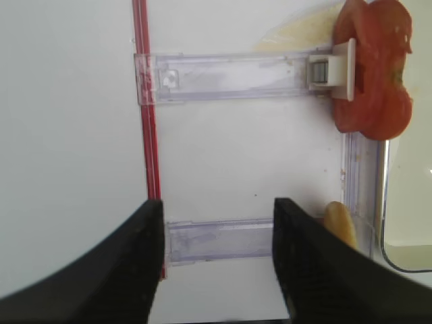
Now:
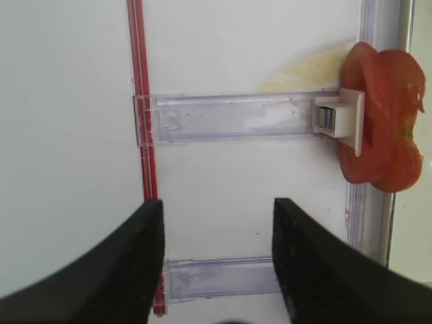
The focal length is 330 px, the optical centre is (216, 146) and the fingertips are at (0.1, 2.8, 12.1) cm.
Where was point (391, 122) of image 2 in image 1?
[380, 63]
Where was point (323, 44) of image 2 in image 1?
[316, 5]
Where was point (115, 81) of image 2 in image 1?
[116, 40]
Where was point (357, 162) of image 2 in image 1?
[349, 110]
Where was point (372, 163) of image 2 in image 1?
[363, 108]
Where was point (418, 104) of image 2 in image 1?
[406, 46]
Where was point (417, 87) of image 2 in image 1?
[404, 29]
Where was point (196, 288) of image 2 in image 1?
[195, 251]
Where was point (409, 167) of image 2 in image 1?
[399, 110]
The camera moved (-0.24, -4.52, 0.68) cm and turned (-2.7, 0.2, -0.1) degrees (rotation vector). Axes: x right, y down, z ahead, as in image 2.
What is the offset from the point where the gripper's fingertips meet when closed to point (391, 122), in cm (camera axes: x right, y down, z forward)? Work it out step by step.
Match in image 1: (380, 63)
Lens distortion: small
Corrected for the turn = (380, 63) rotated by (2.7, -0.2, 0.1) degrees = (381, 47)
Parallax in y = 47 - 122 = -75 px
Pixels from centre = 47 - 146 = -99 px
Depth = (focal length * move down - pixels from centre * move ahead) / parallax = (330 * (-4.52) - (-99) * 0.68) / (-75) = (-1491.6 - (-67.32)) / (-75) = -1424.28 / (-75) = 19.0 cm
Right of the camera = (x - centre x) * depth / focal length = (391 - 216) * 19.0 / 330 = 10.1 cm
Down from the camera = (y - centre y) * depth / focal length = (122 - 146) * 19.0 / 330 = -1.4 cm
From the fingertips = (right, down, depth) - fingertips = (10.1, -1.4, 19.0) - (0.1, 2.8, 12.1) = (10.0, -4.2, 6.9) cm
Is that point where the fingertips would close? no
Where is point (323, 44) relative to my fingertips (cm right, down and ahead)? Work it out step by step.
Match in image 1: (316, 5)
Lens distortion: small
Corrected for the turn = (316, 5) rotated by (2.7, -0.2, 0.1) degrees = (317, -13)
Parallax in y = -13 - 44 = -57 px
Pixels from centre = -13 - 146 = -159 px
Depth = (focal length * move down - pixels from centre * move ahead) / parallax = (330 * (-4.52) - (-159) * 0.68) / (-57) = (-1491.6 - (-108.12)) / (-57) = -1383.48 / (-57) = 24.3 cm
Right of the camera = (x - centre x) * depth / focal length = (323 - 216) * 24.3 / 330 = 7.9 cm
Down from the camera = (y - centre y) * depth / focal length = (44 - 146) * 24.3 / 330 = -7.5 cm
From the fingertips = (right, down, depth) - fingertips = (7.9, -7.5, 24.3) - (0.1, 2.8, 12.1) = (7.8, -10.3, 12.2) cm
Is that point where the fingertips would close? no
